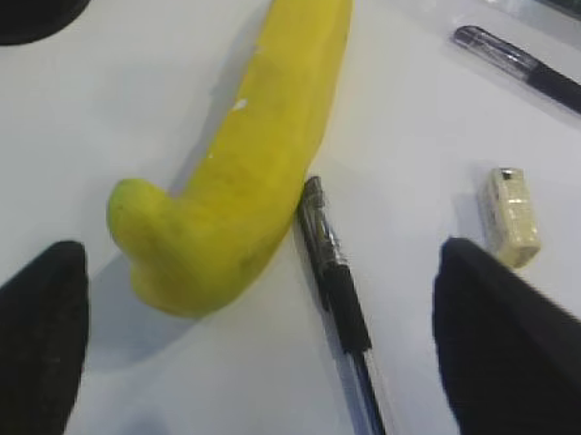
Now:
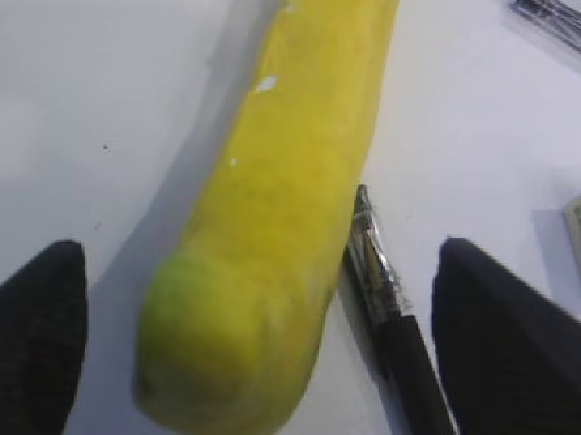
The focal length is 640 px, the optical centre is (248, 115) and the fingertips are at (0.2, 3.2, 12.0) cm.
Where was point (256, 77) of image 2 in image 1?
[234, 100]
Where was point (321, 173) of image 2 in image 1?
[270, 161]
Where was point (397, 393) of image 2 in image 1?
[333, 320]
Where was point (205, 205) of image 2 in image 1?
[188, 184]
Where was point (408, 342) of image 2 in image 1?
[341, 284]
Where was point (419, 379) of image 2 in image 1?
[349, 310]
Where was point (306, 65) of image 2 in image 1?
[267, 90]
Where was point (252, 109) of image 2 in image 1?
[229, 121]
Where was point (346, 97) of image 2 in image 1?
[295, 110]
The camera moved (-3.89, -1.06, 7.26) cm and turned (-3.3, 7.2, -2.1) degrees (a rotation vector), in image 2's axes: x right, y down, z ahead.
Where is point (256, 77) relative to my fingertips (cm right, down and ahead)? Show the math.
Same point in image 1: (234, 100)
Lens distortion: small
Without the rotation = (234, 100) rotated by (3.3, -7.2, 2.1) degrees = (154, 61)
Shift in x = 154 - 256 = -102 px
Pixels from centre = 154 - 248 = -94 px
Depth = (focal length · move right - pixels from centre · move ahead) / shift = (640 · (-3.89) - (-94) · 7.26) / (-102) = (-2489.6 - (-682.44)) / (-102) = -1807.16 / (-102) = 17.7 cm
Right of the camera = (x - centre x) · depth / focal length = (256 - 248) · 17.7 / 640 = 0.2 cm
Down from the camera = (y - centre y) · depth / focal length = (77 - 115) · 17.7 / 640 = -1.1 cm
Offset = (right, down, depth) - fingertips = (0.2, -1.1, 17.7) - (0.2, 3.2, 12.0) = (0.0, -4.3, 5.7) cm
Would the fingertips close on that exact spot? no
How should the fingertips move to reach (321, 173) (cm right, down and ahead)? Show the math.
Same point in image 1: (270, 161)
Lens distortion: small
Without the rotation = (270, 161) rotated by (3.3, -7.2, 2.1) degrees = (188, 123)
Shift in x = 188 - 321 = -133 px
Pixels from centre = 188 - 248 = -60 px
Depth = (focal length · move right - pixels from centre · move ahead) / shift = (640 · (-3.89) - (-60) · 7.26) / (-133) = (-2489.6 - (-435.6)) / (-133) = -2054 / (-133) = 15.4 cm
Right of the camera = (x - centre x) · depth / focal length = (321 - 248) · 15.4 / 640 = 1.8 cm
Down from the camera = (y - centre y) · depth / focal length = (173 - 115) · 15.4 / 640 = 1.4 cm
Offset = (right, down, depth) - fingertips = (1.8, 1.4, 15.4) - (0.2, 3.2, 12.0) = (1.6, -1.8, 3.4) cm
Would the fingertips close on that exact spot? no
